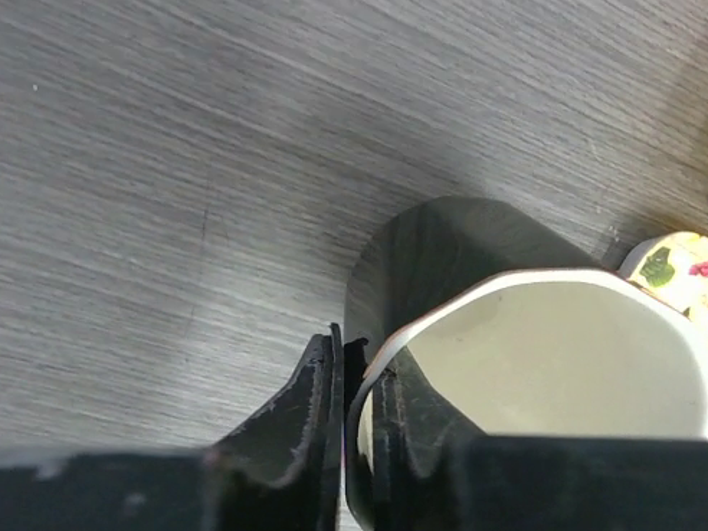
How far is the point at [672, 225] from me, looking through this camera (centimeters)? 25.2 centimeters
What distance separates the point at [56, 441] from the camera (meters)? 0.215 meters
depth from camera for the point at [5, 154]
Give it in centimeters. 18.3 centimeters
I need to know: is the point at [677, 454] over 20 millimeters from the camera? yes
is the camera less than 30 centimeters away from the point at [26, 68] yes
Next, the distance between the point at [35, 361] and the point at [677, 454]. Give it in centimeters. 21.9 centimeters
